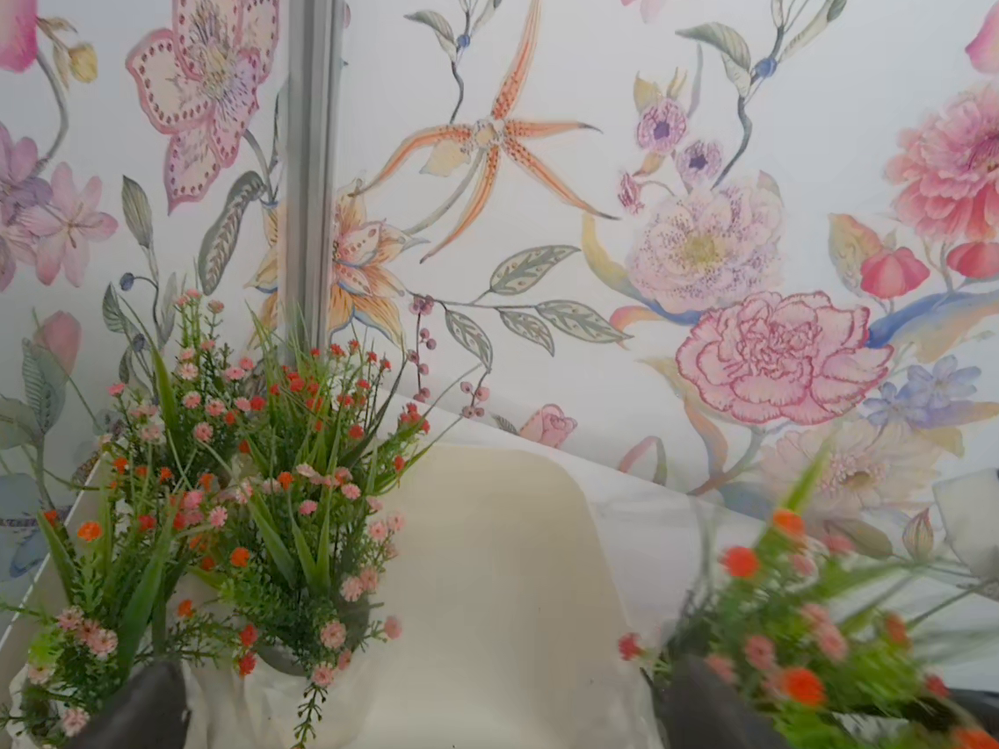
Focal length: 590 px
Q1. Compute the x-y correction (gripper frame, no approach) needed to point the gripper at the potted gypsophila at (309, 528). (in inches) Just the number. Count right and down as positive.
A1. [-2.5, 5.0]

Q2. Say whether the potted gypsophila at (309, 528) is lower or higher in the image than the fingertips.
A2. higher

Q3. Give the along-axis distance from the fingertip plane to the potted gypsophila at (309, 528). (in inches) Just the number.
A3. 7.1

